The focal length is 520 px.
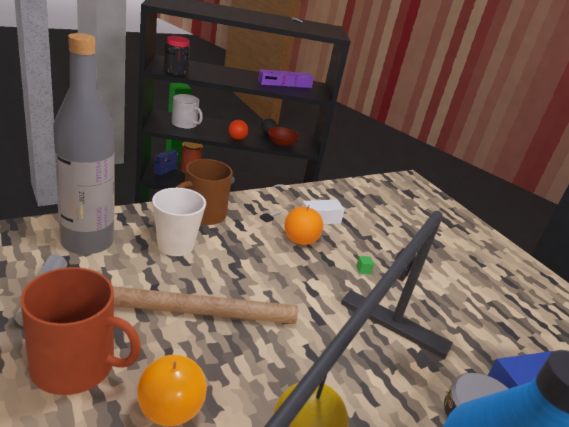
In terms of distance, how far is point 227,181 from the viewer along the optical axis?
2.779ft

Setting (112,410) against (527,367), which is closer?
(112,410)

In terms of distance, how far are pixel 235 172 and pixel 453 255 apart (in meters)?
1.19

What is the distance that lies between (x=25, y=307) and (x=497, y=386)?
54.5 centimetres

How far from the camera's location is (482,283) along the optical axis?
0.87m

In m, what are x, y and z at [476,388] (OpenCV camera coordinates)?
(0.229, 0.209, 0.619)

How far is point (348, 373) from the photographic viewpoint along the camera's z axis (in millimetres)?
651

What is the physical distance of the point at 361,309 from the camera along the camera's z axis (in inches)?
18.03

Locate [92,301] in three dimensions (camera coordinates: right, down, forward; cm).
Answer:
(-22.1, 10.1, 59.6)

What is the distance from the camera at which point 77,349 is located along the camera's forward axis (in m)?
0.53

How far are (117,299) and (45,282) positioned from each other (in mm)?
116

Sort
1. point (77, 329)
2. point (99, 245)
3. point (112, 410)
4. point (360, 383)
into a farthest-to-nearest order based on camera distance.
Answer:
1. point (99, 245)
2. point (360, 383)
3. point (112, 410)
4. point (77, 329)

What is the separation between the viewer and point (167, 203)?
2.613 ft

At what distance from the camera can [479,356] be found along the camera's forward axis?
28.26 inches

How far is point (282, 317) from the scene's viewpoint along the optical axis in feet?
2.26

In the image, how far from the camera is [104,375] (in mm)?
579

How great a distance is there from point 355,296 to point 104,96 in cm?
207.6

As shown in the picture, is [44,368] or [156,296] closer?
[44,368]

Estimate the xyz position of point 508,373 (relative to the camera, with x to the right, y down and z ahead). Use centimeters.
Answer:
(27.7, 19.8, 64.4)

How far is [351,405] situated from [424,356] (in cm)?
14.6

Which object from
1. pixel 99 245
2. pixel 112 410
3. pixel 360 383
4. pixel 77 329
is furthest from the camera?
pixel 99 245

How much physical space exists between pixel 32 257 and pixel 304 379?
509mm

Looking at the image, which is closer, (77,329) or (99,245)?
(77,329)
